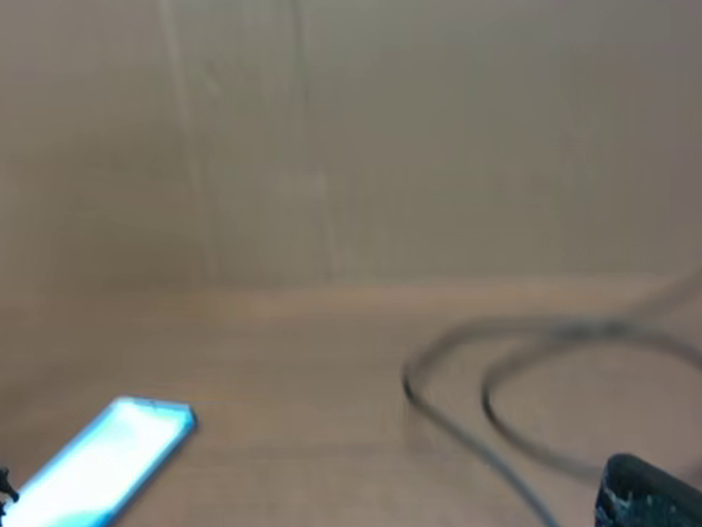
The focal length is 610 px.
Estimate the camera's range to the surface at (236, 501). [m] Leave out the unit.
0.375

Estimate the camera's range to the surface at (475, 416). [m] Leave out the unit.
0.431

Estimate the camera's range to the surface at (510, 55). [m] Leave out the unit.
0.559

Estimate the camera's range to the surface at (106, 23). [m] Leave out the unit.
0.615

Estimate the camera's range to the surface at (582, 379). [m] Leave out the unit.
0.459

